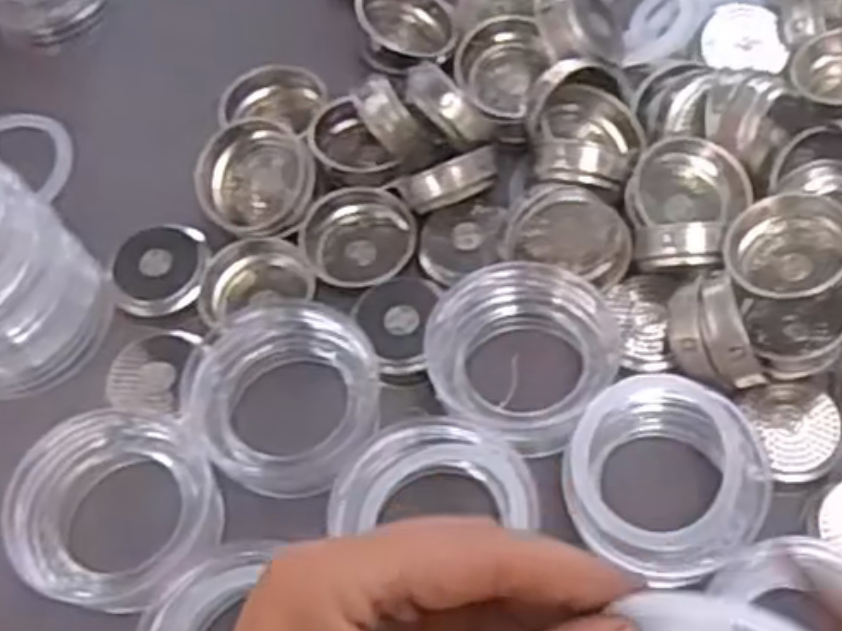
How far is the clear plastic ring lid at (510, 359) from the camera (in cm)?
39.2
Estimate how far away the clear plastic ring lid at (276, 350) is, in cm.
39.2
